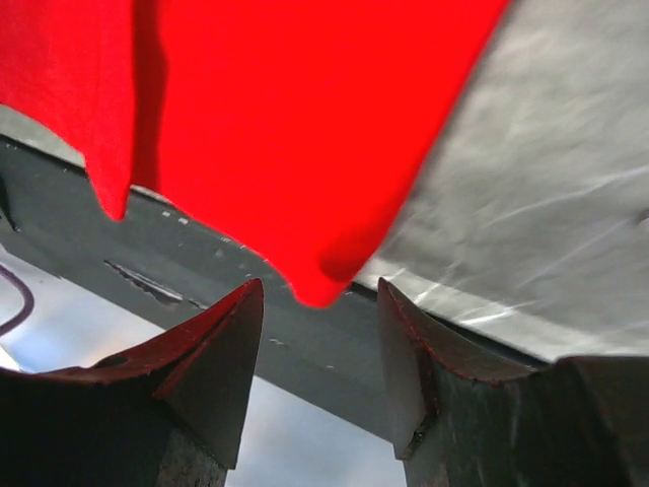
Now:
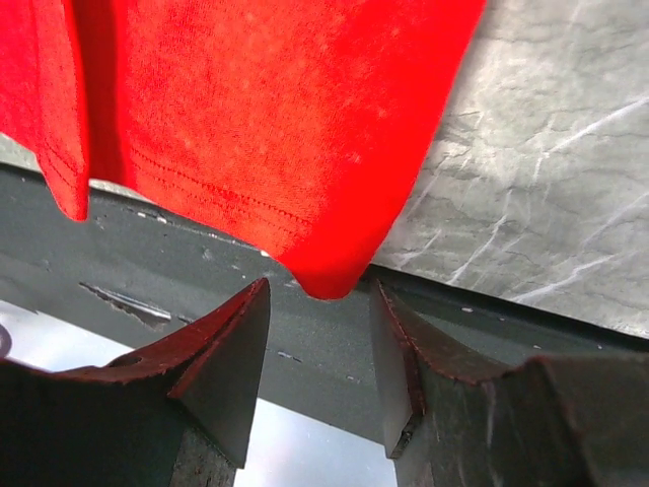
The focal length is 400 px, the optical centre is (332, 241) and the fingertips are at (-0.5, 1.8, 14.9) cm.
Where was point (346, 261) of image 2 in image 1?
[333, 276]
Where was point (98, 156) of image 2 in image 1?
[138, 169]
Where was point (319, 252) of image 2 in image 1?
[311, 268]
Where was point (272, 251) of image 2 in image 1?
[272, 259]
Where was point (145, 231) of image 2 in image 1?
[168, 227]
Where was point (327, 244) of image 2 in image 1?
[317, 263]
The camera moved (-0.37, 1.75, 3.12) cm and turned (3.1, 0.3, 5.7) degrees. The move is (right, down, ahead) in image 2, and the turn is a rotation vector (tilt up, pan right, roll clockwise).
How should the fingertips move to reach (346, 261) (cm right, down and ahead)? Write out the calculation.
Same point in image 1: (333, 276)
Lens distortion: small
With the camera's turn undone = (333, 276) rotated by (-3.1, -0.3, -5.7) degrees = (335, 298)
Parallax in y = 298 - 261 = 37 px
Pixels from centre = 298 - 241 = 57 px
Depth = (focal length · move down - pixels from centre · move ahead) / parallax = (400 · 1.75 - 57 · 3.12) / 37 = (700 - 177.84) / 37 = 522.16 / 37 = 14.1 cm
Right of the camera = (x - centre x) · depth / focal length = (346 - 332) · 14.1 / 400 = 0.5 cm
Down from the camera = (y - centre y) · depth / focal length = (261 - 241) · 14.1 / 400 = 0.7 cm
From the fingertips = (right, down, depth) - fingertips = (0.5, 0.7, 14.1) - (-0.5, 1.8, 14.9) = (1.0, -1.1, -0.8) cm
Between the fingers? maybe
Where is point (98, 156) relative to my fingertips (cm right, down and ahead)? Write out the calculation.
Same point in image 1: (138, 169)
Lens distortion: small
With the camera's turn undone = (138, 169) rotated by (-3.1, -0.3, -5.7) degrees = (132, 211)
Parallax in y = 211 - 156 = 55 px
Pixels from centre = 211 - 241 = -30 px
Depth = (focal length · move down - pixels from centre · move ahead) / parallax = (400 · 1.75 - (-30) · 3.12) / 55 = (700 - (-93.6)) / 55 = 793.6 / 55 = 14.4 cm
Right of the camera = (x - centre x) · depth / focal length = (98 - 332) · 14.4 / 400 = -8.4 cm
Down from the camera = (y - centre y) · depth / focal length = (156 - 241) · 14.4 / 400 = -3.1 cm
From the fingertips = (right, down, depth) - fingertips = (-8.4, -3.1, 14.4) - (-0.5, 1.8, 14.9) = (-7.9, -4.9, -0.5) cm
Between the fingers? no
